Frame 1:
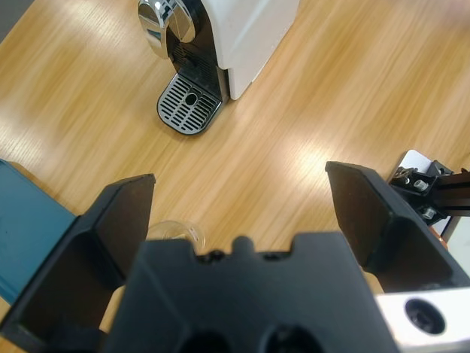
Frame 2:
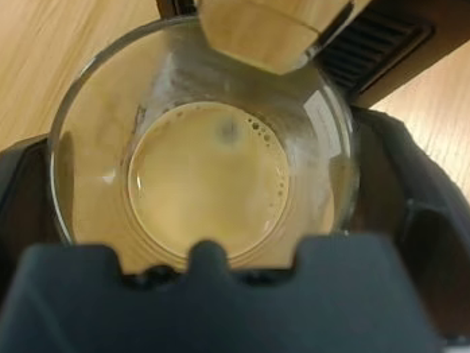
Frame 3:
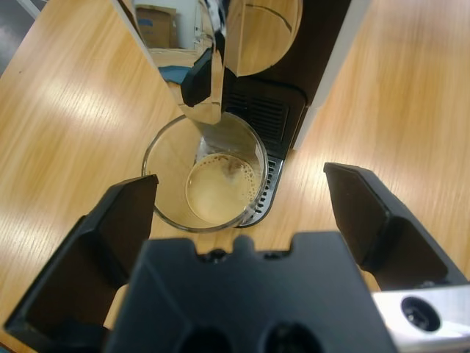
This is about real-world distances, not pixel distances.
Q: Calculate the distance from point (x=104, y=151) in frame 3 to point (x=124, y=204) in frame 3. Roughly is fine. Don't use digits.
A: twenty centimetres
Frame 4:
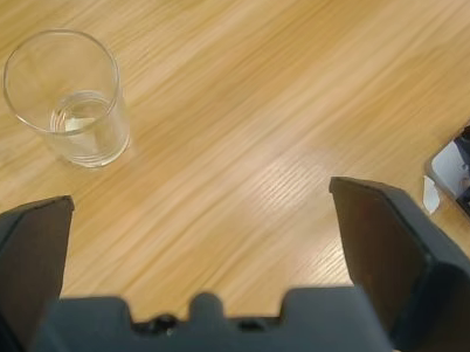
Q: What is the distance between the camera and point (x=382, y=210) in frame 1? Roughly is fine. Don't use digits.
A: seven centimetres
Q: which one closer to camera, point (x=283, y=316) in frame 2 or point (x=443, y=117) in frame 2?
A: point (x=283, y=316) in frame 2
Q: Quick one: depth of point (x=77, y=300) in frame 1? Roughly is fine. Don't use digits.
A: seven centimetres
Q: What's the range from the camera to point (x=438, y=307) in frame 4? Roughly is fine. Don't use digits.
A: eight centimetres
